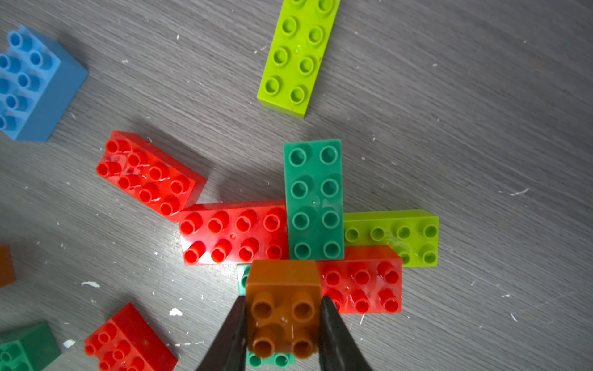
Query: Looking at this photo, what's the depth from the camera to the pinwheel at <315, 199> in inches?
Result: 4.6
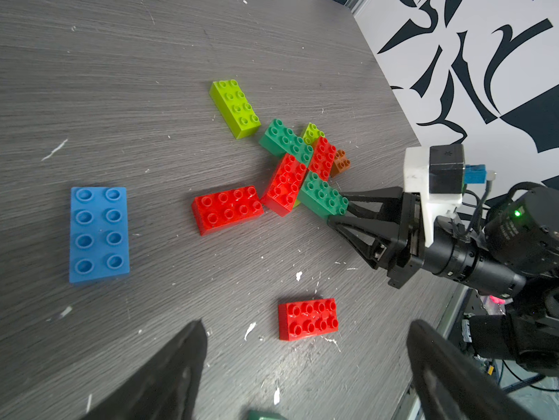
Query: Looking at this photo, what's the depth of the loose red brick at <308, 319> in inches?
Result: 9.6
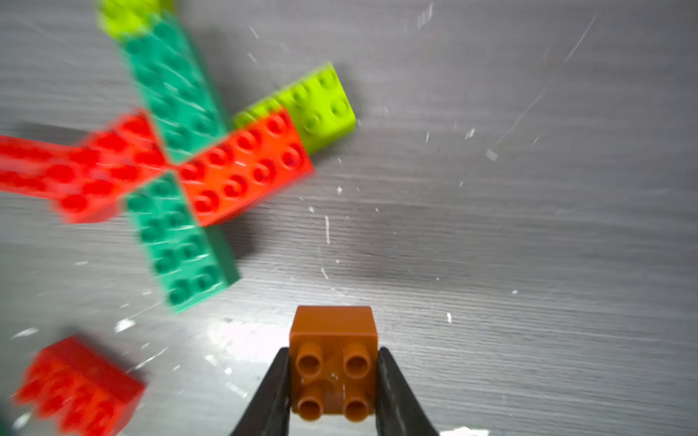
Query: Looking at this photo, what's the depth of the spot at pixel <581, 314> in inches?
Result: 5.7
